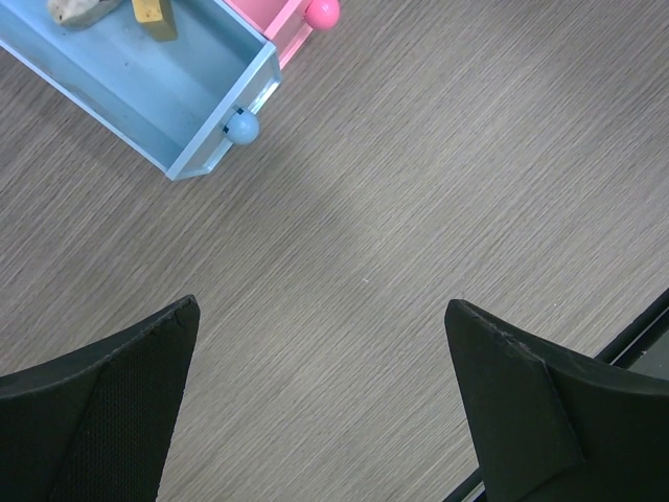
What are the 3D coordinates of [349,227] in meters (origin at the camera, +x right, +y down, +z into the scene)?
(0.009, -0.017, 0.271)

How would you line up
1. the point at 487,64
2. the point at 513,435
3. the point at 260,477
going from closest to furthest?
the point at 513,435 < the point at 487,64 < the point at 260,477

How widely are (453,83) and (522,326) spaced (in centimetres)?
17.9

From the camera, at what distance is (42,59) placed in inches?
7.48

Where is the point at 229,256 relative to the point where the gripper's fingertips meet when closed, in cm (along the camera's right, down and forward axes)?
(-6.5, -1.6, 11.6)

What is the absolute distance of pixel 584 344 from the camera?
0.31 m

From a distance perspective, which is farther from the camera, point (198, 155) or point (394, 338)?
point (394, 338)

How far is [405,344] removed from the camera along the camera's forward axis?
0.29 meters

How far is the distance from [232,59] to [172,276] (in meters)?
0.14

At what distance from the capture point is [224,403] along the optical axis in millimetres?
284

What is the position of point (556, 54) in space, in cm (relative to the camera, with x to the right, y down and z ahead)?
(14.5, -13.0, 26.7)

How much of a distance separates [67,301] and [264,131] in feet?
0.54

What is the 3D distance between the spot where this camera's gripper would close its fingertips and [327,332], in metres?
0.14

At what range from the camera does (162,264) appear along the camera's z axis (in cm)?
26.1

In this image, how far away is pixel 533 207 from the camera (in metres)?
0.28

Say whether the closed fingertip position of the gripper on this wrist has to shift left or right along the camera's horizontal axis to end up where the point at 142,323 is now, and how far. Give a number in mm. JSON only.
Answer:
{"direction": "left", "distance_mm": 51}

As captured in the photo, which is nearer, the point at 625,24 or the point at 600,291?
the point at 625,24

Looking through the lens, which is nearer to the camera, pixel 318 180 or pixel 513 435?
pixel 513 435

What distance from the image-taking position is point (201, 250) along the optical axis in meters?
0.26

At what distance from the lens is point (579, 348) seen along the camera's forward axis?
0.31 meters

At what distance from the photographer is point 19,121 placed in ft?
0.78

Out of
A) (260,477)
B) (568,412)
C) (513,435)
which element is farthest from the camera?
(260,477)

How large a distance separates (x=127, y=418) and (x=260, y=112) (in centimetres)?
20.0

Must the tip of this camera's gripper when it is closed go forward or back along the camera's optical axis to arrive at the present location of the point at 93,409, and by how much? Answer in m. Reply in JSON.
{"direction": "back", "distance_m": 0.068}

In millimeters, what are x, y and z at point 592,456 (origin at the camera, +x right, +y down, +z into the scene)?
(44, 35, 70)

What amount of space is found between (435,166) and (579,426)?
0.22 metres

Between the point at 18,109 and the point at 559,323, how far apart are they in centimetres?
38.3
